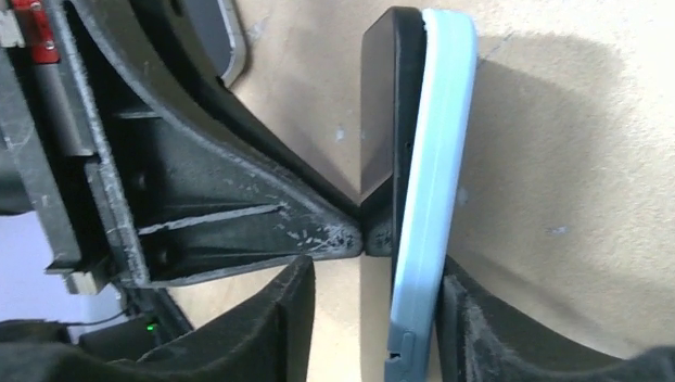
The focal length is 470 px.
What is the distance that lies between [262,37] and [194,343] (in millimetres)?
205

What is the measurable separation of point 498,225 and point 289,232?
2.92 inches

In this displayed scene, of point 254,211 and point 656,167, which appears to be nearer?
point 656,167

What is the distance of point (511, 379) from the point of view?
0.220ft

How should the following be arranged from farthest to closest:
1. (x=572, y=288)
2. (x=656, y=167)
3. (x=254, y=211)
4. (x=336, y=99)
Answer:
(x=336, y=99), (x=254, y=211), (x=572, y=288), (x=656, y=167)

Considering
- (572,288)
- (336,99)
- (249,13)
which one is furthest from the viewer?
(249,13)

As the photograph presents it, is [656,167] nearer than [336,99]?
Yes

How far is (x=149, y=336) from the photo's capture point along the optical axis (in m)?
0.41

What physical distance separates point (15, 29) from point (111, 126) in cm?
3.3

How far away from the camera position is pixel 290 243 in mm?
174

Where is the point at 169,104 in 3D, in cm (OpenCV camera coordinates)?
(-5.0, -2.6, 14.9)

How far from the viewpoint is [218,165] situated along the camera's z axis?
16.3 cm

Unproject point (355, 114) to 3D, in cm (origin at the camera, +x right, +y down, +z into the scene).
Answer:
(0.8, -3.3, 20.7)

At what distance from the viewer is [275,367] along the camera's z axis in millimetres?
101

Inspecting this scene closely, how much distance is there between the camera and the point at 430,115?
0.358 ft

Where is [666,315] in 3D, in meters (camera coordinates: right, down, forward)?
(0.091, 0.034, 0.120)

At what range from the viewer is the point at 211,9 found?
27.3 centimetres

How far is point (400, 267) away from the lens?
0.12m

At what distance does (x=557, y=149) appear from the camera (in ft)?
0.46

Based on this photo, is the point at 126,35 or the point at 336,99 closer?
the point at 126,35

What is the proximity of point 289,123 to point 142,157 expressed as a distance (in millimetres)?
96

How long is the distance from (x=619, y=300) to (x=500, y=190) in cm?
5.0

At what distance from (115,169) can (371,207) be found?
0.269ft
